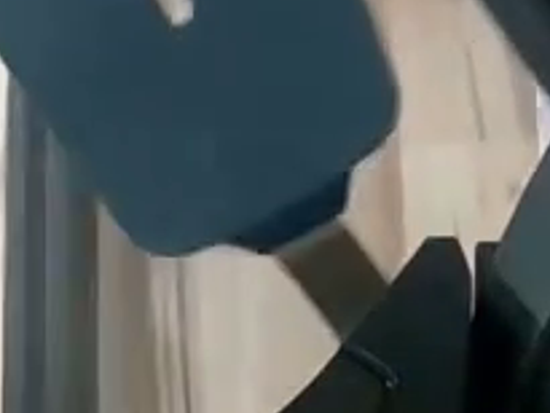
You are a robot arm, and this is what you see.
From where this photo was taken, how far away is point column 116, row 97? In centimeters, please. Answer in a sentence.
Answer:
That's 16.8 cm.
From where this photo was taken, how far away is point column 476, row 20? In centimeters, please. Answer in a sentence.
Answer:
That's 26.7 cm.
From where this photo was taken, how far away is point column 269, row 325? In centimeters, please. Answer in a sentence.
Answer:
That's 26.9 cm.
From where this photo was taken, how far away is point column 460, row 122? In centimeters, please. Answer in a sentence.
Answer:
That's 26.4 cm.
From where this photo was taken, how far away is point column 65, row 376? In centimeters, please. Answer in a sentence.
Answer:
That's 27.3 cm.
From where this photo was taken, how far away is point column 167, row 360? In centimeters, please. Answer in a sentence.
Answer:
That's 27.5 cm.
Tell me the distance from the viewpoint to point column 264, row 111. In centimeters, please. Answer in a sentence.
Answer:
It's 16.2 cm away.
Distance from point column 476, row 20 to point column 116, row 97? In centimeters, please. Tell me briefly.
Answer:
Best guess: 14.1 cm.
